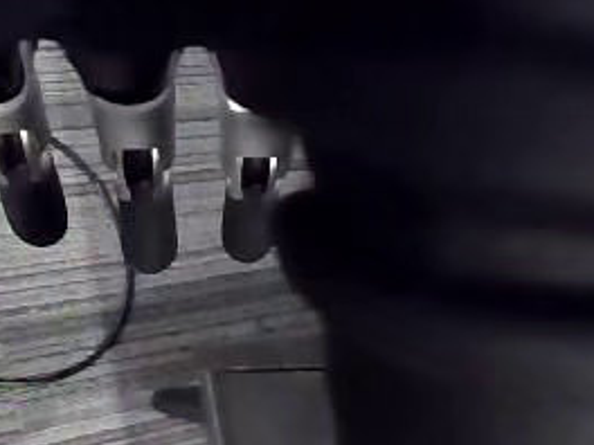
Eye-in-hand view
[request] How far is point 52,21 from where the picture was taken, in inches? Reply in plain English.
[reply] The distance between the lens and point 52,21 is 2.7 in.
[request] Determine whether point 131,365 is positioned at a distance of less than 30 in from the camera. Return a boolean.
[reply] True
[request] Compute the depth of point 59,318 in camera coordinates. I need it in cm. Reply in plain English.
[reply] The range from the camera to point 59,318 is 57.6 cm.
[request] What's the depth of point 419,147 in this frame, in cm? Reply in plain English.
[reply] The camera is separated from point 419,147 by 4.9 cm.
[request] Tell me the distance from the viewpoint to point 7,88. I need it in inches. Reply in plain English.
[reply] Looking through the camera, point 7,88 is about 4.5 in away.
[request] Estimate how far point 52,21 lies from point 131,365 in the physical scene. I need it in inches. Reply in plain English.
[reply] The Euclidean distance from point 131,365 to point 52,21 measures 21.9 in.
